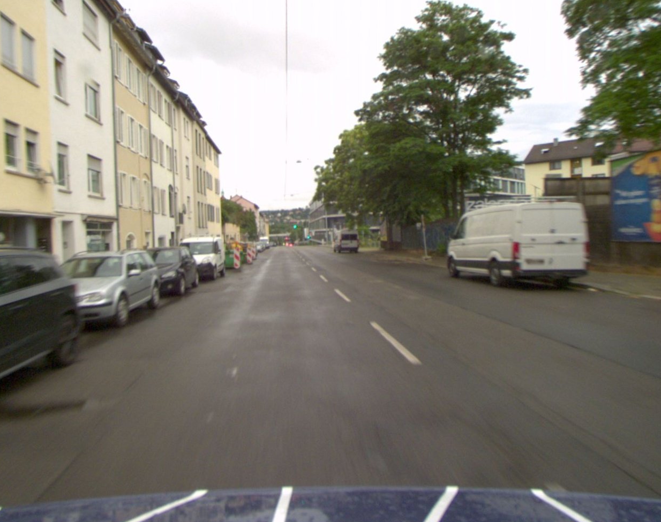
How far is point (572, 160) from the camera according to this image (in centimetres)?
8188

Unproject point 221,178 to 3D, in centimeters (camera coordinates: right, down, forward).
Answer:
(-1396, -1035, 5992)

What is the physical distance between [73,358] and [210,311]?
5273 millimetres

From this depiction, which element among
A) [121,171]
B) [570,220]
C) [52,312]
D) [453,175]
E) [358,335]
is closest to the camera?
[52,312]

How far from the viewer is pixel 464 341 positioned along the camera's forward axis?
823 cm

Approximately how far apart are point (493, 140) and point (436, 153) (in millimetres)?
3431

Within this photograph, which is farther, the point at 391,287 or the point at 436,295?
the point at 391,287

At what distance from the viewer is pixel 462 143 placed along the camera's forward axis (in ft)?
106

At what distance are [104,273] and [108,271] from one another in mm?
102

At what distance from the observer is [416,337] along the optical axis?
885 centimetres

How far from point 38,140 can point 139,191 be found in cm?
1103

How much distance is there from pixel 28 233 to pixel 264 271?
12.5m

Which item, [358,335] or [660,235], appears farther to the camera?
[660,235]

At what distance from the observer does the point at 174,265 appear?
14.8m

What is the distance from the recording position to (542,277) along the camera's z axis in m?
12.9

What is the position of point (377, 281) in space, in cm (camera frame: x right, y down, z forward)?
(185, 83, 2077)

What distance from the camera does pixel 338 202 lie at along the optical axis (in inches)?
1742

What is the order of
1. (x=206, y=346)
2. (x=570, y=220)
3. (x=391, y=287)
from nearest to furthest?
1. (x=206, y=346)
2. (x=570, y=220)
3. (x=391, y=287)

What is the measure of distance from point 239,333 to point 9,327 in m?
4.40

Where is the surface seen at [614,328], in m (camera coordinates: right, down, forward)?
(4.81, 1.14, 8.90)

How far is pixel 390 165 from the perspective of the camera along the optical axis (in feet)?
96.4

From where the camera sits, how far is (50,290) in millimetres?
6081

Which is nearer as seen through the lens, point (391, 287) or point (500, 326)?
point (500, 326)
